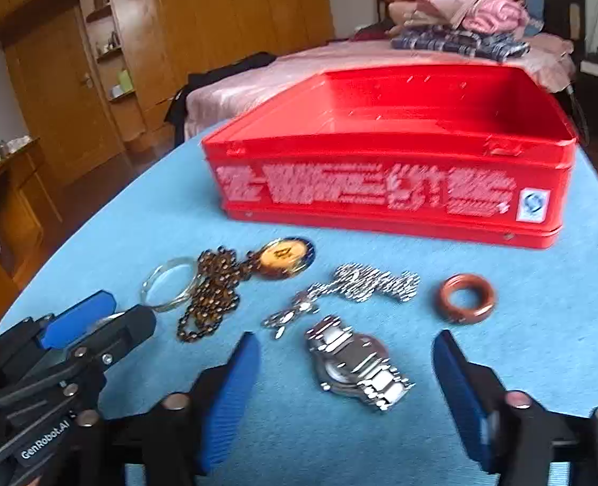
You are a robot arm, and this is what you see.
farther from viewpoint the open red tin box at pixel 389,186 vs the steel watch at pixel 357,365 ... open red tin box
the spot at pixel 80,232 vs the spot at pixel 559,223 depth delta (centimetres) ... 21.8
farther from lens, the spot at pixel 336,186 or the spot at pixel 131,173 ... spot at pixel 131,173
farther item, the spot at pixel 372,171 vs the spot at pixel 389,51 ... spot at pixel 389,51
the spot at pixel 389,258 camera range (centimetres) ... 18.3
